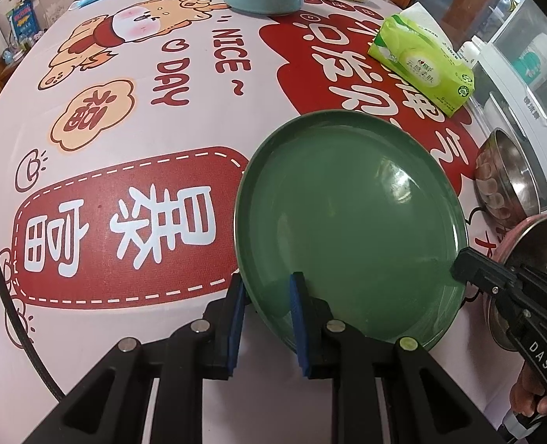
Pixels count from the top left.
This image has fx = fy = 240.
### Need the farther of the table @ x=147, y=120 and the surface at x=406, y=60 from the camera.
The surface at x=406, y=60

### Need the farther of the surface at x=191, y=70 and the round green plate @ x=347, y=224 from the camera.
The surface at x=191, y=70

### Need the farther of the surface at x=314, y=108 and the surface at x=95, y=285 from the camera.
The surface at x=314, y=108

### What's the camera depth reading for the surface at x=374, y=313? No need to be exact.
0.13 metres

